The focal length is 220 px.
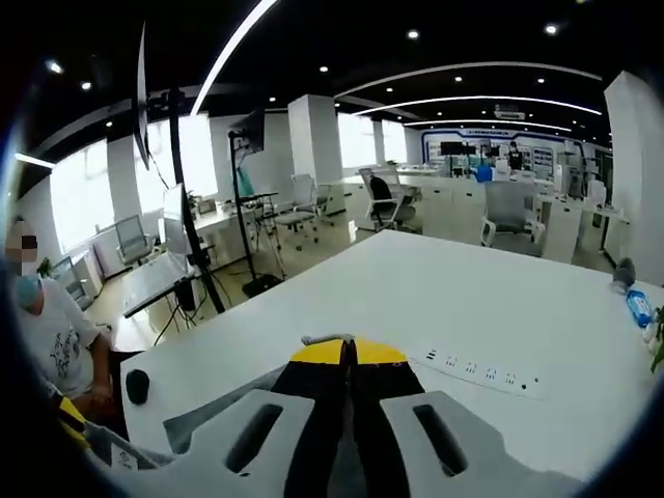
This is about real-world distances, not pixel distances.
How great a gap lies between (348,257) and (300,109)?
166.69 inches

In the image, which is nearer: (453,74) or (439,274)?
(439,274)

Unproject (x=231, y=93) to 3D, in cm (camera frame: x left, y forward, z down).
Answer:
(221.0, 318.8, -292.7)

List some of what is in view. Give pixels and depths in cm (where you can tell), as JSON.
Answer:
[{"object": "person", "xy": [52, 333]}, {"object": "black mouse", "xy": [136, 386]}, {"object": "bottle", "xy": [638, 307]}, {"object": "towel", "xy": [202, 418]}, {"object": "white power strip", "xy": [485, 375], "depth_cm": 27.3}, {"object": "table", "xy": [435, 301], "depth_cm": 50.5}]

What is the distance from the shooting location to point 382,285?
1.991 feet

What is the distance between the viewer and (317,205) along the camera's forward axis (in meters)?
3.691

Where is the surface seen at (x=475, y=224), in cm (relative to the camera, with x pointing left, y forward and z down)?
(-146.1, 210.3, -18.7)

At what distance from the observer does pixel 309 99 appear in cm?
369.6

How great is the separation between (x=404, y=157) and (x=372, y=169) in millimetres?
3806

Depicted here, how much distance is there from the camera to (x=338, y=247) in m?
2.873

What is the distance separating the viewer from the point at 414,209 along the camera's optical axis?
2.399m

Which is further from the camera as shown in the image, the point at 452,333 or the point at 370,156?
the point at 370,156

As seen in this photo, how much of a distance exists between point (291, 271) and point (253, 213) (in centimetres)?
75.5

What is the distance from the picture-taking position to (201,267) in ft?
2.127

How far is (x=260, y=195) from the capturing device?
1.640 m

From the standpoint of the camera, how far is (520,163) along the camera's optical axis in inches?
155.75

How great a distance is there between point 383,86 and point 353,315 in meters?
5.059

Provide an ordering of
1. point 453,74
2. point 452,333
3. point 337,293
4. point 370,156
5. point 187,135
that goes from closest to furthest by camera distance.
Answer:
point 452,333, point 337,293, point 453,74, point 187,135, point 370,156
